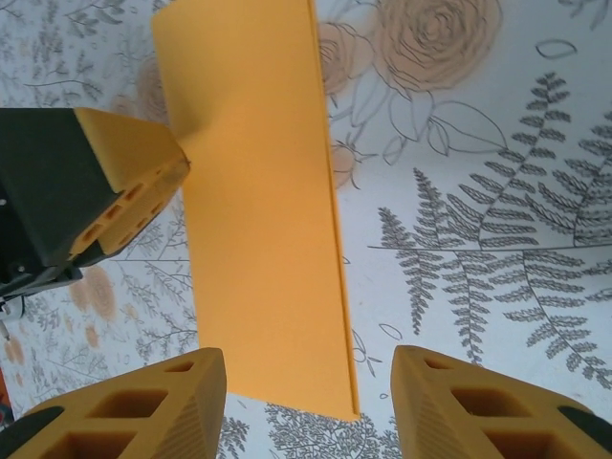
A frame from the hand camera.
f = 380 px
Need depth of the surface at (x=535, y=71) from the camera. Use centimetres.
Close to 10 centimetres.
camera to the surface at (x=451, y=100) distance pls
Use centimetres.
Around 12 centimetres.
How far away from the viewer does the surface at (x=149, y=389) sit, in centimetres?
About 7 centimetres.
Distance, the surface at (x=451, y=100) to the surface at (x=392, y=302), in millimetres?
I'd say 75 millimetres.
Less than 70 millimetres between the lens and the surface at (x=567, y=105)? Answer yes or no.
No
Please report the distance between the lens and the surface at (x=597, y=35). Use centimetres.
The camera is 10 centimetres from the surface at (x=597, y=35).
